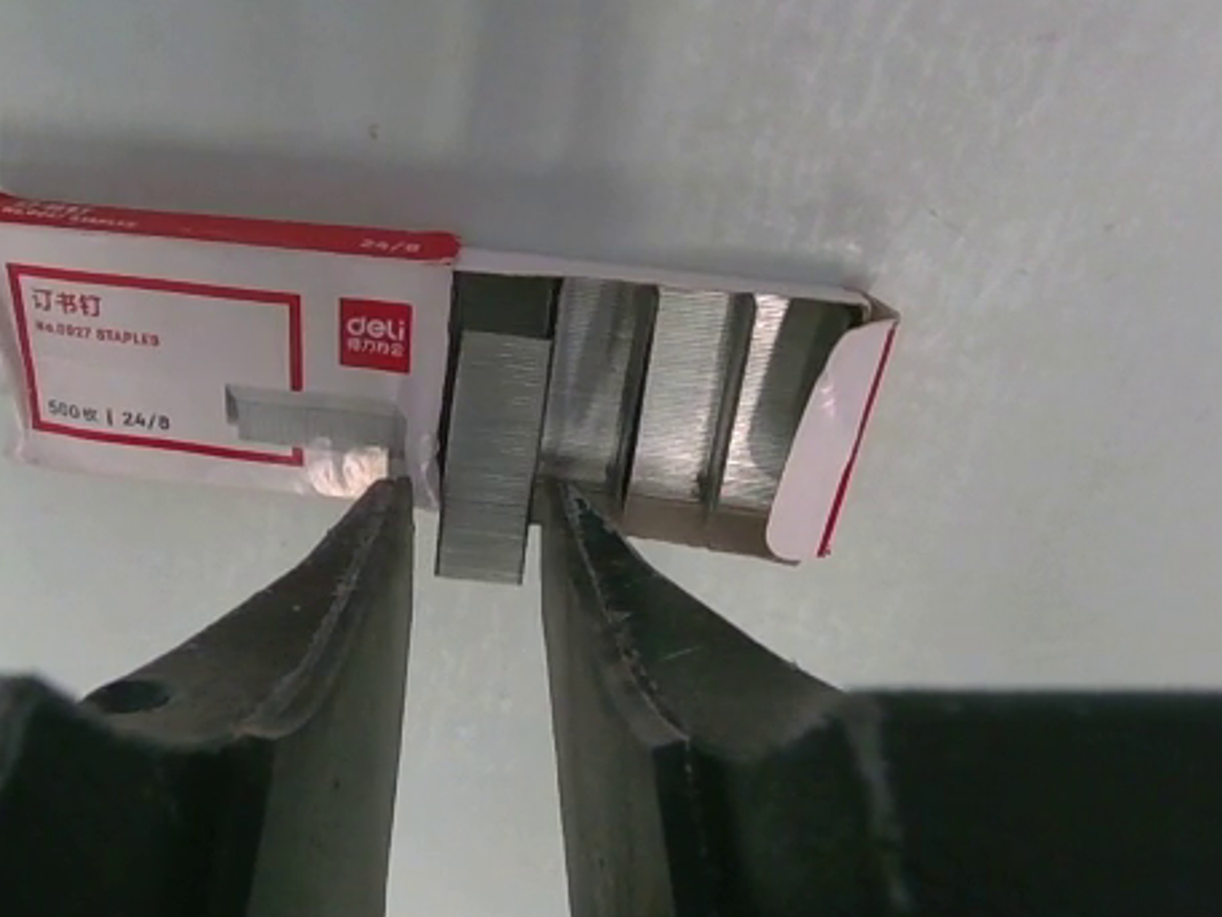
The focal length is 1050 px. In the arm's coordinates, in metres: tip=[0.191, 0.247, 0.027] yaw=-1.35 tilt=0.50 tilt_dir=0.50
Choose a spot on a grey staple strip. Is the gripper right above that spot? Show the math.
Grey staple strip: at (505, 368)
Going straight down, the gripper lands at: (482, 480)
Gap right in the image ≈ 0.004 m
Gap up in the image ≈ 0.018 m
Image right, in the arm's axes = (cos(yaw), sin(yaw)) = (cos(-1.35), sin(-1.35)) = (0.219, -0.976)
Image up, in the arm's axes = (-sin(yaw), cos(yaw)) = (0.976, 0.219)
Move = gap right × image right + gap up × image up = 0.004 × (0.219, -0.976) + 0.018 × (0.976, 0.219) = (0.018, 0.000) m
New position = tip + move = (0.191, 0.247) + (0.018, 0.000) = (0.209, 0.247) m
Distance to move = √(0.018² + 0.000²) = 0.018 m
Lined up (within 0.02 m)? 0.018 < 0.02, so yes
